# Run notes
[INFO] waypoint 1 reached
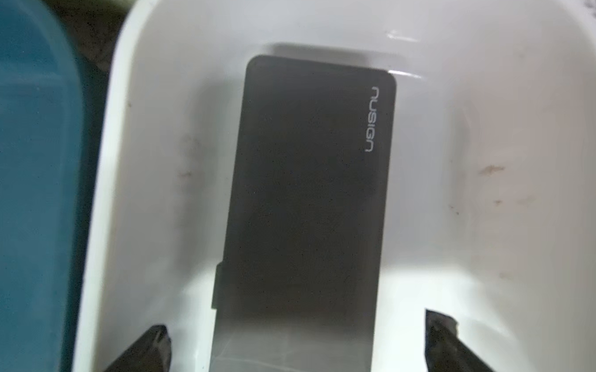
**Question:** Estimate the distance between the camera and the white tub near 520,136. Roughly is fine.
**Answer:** around 13 cm

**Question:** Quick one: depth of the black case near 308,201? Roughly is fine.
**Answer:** around 13 cm

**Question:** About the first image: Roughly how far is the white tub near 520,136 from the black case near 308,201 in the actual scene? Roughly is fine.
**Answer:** around 9 cm

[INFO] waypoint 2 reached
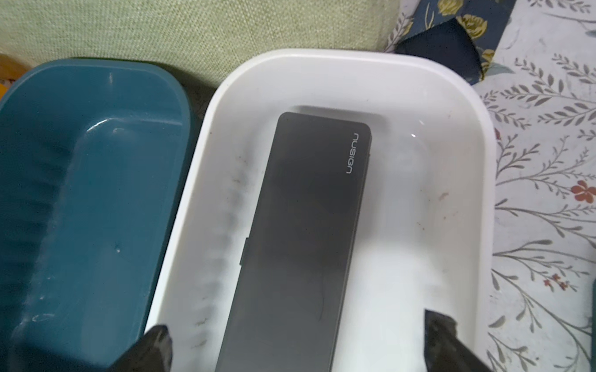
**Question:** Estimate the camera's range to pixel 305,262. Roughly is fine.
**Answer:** around 19 cm

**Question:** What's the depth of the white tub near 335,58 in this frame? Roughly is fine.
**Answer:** around 18 cm

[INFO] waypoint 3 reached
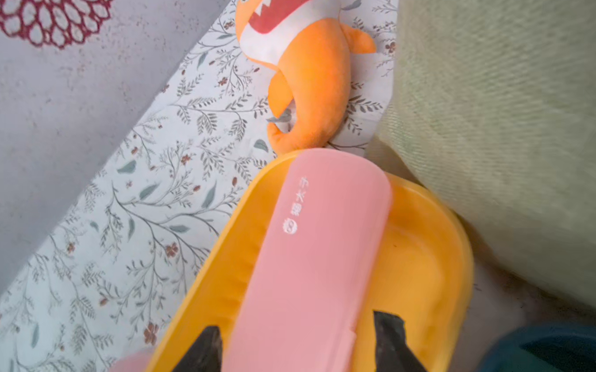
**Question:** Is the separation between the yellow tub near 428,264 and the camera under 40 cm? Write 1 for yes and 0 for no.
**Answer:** 1

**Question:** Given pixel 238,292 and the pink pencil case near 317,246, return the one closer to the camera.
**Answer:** the pink pencil case near 317,246

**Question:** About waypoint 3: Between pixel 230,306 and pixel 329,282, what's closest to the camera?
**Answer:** pixel 329,282

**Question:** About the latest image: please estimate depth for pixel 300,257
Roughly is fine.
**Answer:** around 21 cm

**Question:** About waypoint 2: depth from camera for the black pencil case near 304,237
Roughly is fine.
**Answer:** around 20 cm

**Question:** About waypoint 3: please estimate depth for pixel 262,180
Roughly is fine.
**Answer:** around 25 cm

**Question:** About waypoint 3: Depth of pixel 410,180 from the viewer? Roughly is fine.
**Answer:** around 22 cm

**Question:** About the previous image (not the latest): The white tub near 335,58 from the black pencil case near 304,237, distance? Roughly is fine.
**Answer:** around 11 cm

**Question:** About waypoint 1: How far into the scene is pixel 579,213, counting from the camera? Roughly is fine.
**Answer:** around 10 cm

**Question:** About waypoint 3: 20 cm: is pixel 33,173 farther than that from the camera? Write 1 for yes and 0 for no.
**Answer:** 1

